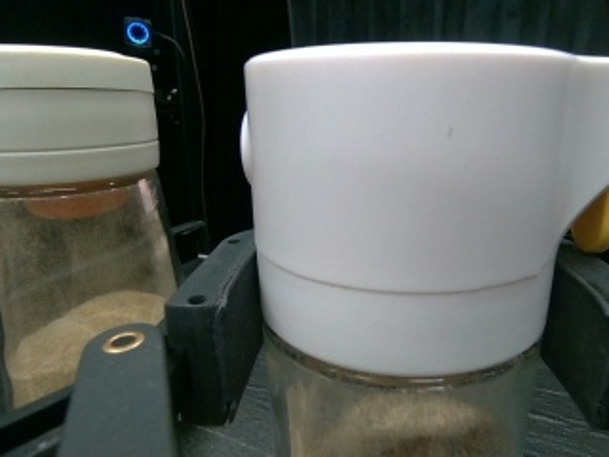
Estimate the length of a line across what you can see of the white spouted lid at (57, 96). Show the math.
True span ~ 3.5 cm
Opposite edges: (57, 46), (57, 181)
Apparent span = 181 - 46 = 135 px
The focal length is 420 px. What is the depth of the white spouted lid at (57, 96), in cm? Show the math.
Distance = focal length * true span / apparent span = 420 * 3.5 / 135 = 10.9 cm
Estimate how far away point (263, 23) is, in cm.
123.1
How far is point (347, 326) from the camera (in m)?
0.068
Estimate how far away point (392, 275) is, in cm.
6.3
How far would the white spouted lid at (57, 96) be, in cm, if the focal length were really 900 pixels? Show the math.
Distance = focal length * true span / apparent span = 900 * 3.5 / 135 = 23.3 cm
